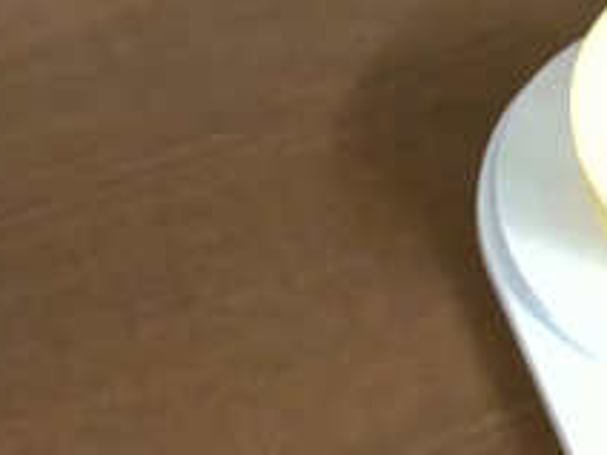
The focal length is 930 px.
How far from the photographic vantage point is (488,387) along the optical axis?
345 millimetres

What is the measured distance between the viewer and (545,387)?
1.050 feet

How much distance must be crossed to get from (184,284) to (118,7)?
14.8 cm

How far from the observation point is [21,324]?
380mm

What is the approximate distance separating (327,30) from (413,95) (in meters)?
0.052

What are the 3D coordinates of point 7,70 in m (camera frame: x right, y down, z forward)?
(-0.140, -0.074, 0.436)

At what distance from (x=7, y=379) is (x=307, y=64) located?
0.186 metres

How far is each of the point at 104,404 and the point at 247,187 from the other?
0.108 meters

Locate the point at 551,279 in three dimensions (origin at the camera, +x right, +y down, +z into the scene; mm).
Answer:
(84, 18, 322)

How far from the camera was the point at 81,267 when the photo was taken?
0.388 meters

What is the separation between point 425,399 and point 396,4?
0.592 feet

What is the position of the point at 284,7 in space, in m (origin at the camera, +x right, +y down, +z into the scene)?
(-0.009, -0.100, 0.430)

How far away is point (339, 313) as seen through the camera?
364 mm

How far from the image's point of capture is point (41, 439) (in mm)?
358

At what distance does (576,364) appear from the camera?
1.050 ft

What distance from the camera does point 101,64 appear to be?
0.431 metres

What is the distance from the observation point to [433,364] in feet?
1.152
